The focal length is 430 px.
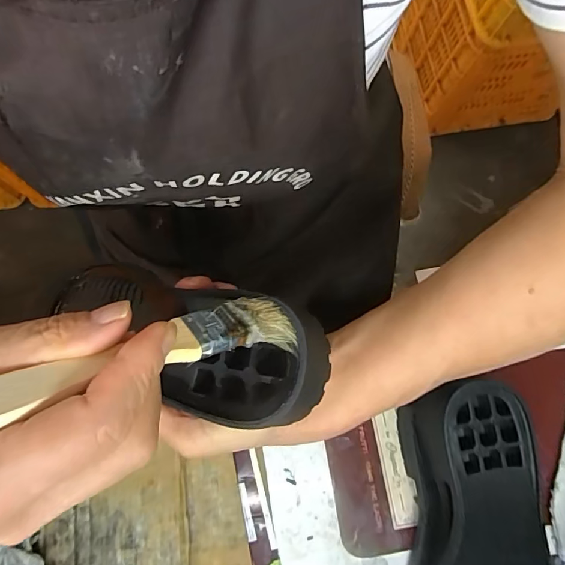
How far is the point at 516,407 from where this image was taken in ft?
1.069

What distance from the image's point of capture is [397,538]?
378 millimetres

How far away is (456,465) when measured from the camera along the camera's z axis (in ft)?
1.050

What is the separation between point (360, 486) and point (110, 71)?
361mm

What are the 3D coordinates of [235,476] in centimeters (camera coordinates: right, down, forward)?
(-4.2, 16.0, 36.3)

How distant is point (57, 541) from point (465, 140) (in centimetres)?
129.7

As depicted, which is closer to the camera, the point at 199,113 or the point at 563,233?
the point at 199,113

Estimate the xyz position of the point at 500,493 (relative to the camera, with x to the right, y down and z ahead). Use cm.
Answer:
(15.0, 14.7, 33.0)

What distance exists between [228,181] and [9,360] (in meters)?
0.138

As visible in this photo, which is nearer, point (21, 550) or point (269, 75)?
point (269, 75)

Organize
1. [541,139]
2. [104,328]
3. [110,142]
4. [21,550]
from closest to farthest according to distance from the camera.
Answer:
1. [104,328]
2. [110,142]
3. [21,550]
4. [541,139]

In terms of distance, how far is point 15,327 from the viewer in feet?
0.488

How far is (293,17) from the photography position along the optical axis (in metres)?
0.162

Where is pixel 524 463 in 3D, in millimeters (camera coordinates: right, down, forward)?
(165, 124, 327)

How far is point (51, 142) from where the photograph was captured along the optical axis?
0.177 meters

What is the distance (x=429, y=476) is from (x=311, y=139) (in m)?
0.282

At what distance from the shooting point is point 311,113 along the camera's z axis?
0.209 meters

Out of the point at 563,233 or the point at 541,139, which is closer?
the point at 563,233

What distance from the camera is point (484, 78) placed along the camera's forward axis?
3.387 ft

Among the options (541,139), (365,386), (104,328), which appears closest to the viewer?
(104,328)

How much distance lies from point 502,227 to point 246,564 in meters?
0.313

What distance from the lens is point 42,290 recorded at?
42.92 inches

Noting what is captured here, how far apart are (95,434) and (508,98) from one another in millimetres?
1328
